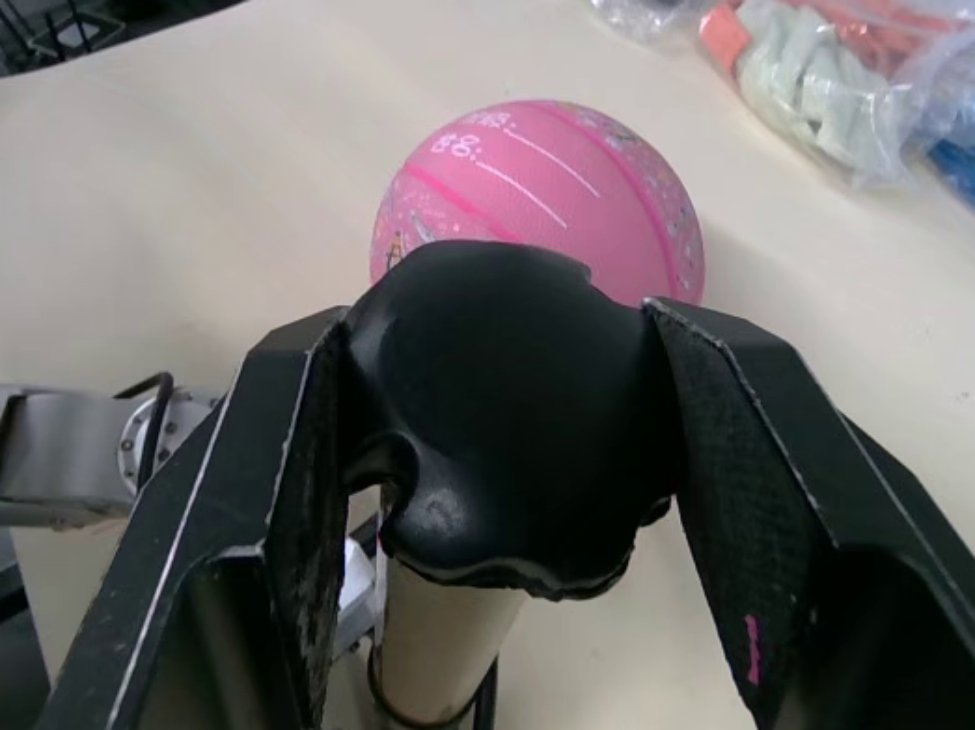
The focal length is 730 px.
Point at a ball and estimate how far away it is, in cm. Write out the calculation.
Location: (545, 174)
Edges: (392, 183), (695, 212)
Span in pixels = sqrt((695 - 392)^2 + (212 - 183)^2) = 304 px
Physical span: about 15.7 cm
Depth = focal length * physical span / span in pixels = 730 * 15.7 / 304 = 37.7 cm
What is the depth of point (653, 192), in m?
0.353
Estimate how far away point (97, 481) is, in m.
0.321
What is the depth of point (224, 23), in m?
0.804
